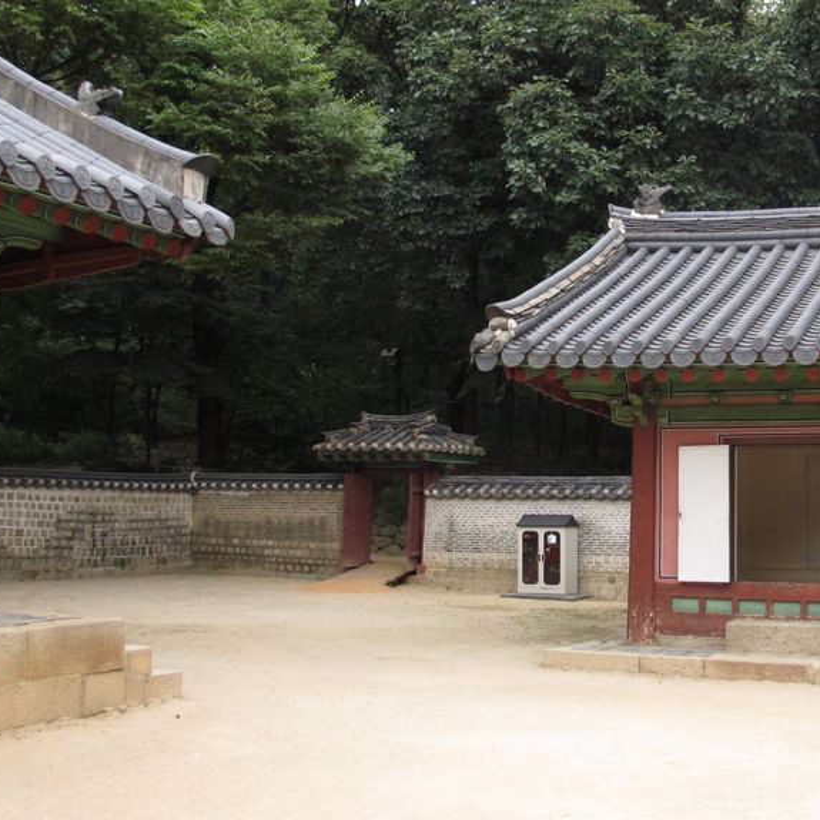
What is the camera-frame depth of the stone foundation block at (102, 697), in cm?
718.8
